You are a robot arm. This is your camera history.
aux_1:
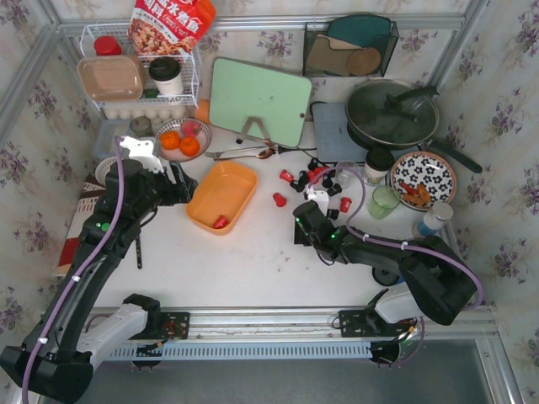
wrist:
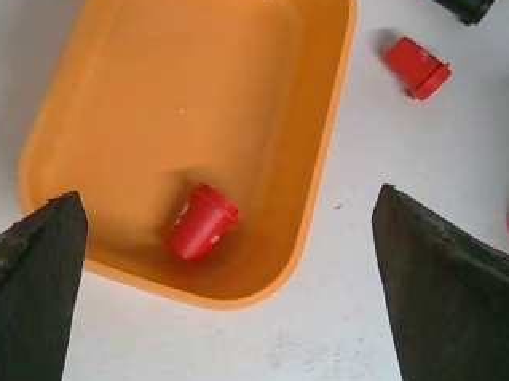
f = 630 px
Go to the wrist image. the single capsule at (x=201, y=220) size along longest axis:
5 centimeters
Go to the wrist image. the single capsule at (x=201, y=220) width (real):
3 centimeters
